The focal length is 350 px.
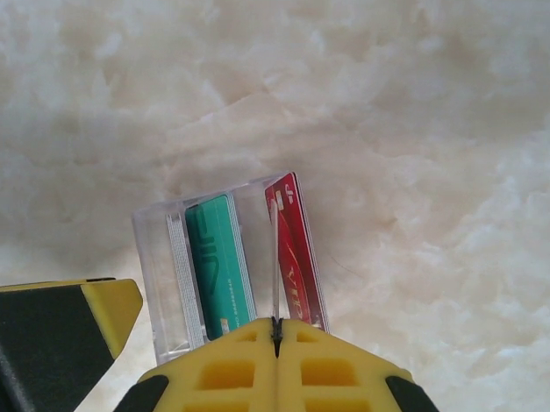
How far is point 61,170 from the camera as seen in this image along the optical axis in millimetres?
261

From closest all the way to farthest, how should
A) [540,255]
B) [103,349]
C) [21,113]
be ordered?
[103,349] → [540,255] → [21,113]

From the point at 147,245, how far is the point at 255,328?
19.0cm

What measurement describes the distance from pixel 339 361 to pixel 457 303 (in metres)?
0.20

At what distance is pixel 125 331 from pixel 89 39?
22.7 centimetres

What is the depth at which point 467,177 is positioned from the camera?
0.773 feet

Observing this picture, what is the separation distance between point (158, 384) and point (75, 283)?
0.348 feet

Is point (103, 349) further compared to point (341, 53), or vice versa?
point (341, 53)

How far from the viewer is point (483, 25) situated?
241 mm

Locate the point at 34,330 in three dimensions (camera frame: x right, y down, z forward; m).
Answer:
(-0.090, 0.047, 0.128)

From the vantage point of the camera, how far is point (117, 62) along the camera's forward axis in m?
0.26

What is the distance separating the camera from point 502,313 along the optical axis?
229 mm

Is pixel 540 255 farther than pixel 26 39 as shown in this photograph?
No

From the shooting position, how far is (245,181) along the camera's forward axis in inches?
9.78

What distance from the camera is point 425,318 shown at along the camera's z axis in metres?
0.23

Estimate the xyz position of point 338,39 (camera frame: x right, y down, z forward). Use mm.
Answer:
(46, -121, 248)

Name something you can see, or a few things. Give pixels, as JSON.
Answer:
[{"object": "clear box", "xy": [163, 283]}]

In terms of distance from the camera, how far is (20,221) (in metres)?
0.26
